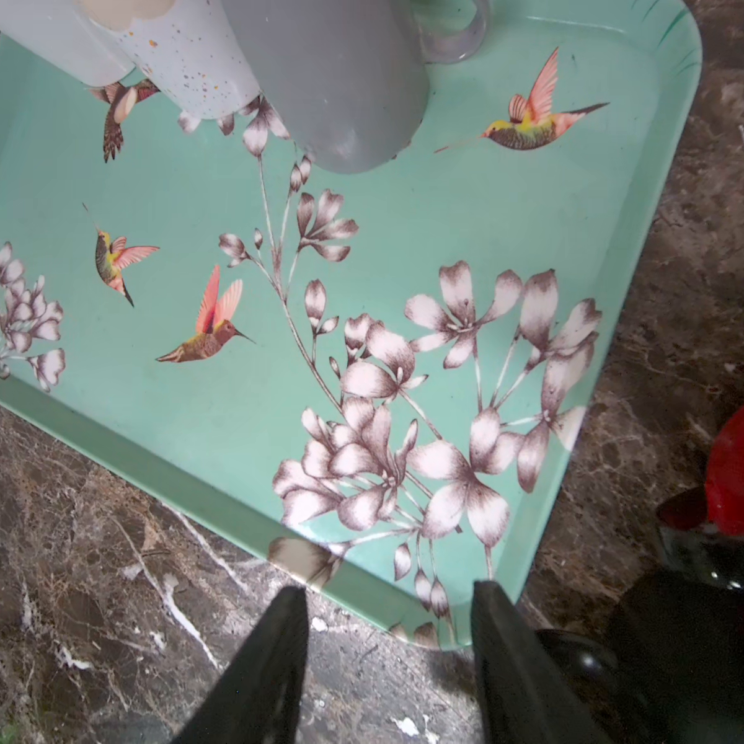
Operator: With respect to the tray located at (193, 438), is the white mug located at (53, 31) on the right or the left as seen in the photo?
Robot: left
Operator: Which horizontal side of the speckled mug located at (193, 57) does the robot's hand occupy in the photo?
Robot: right
Operator: In the image, going from the tray located at (193, 438) to the white mug located at (53, 31), is the direction up or down?
Robot: up
